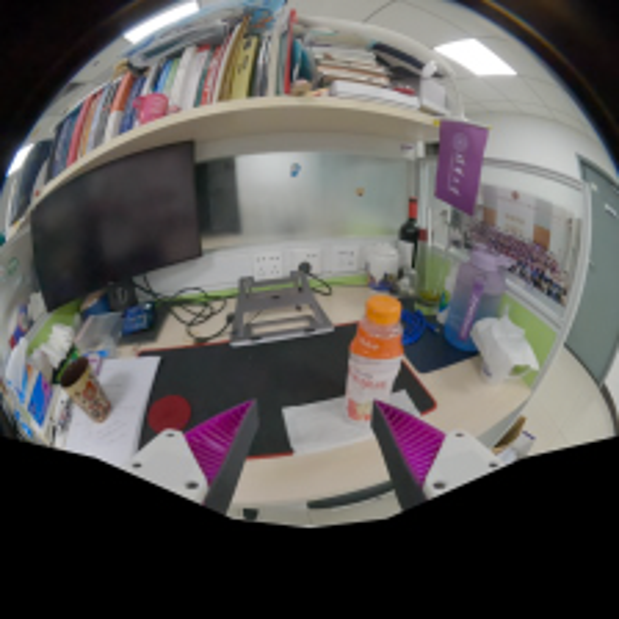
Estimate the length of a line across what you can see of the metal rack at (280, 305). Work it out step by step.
Real size ≈ 20.2 cm
Opposite edges: (234, 313), (315, 300)
Apparent size = √((315 - 234)² + (313 - 300)²) = 82 px
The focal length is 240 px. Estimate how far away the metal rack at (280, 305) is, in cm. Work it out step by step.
Distance from the camera = focal length · real size / apparent size = 240 · 20.2 / 82 = 59.1 cm
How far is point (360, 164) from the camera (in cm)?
62.0
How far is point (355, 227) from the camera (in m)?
0.72
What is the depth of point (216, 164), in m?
0.54
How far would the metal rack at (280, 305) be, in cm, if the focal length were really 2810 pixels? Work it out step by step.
Distance from the camera = focal length · real size / apparent size = 2810 · 20.2 / 82 = 692.2 cm
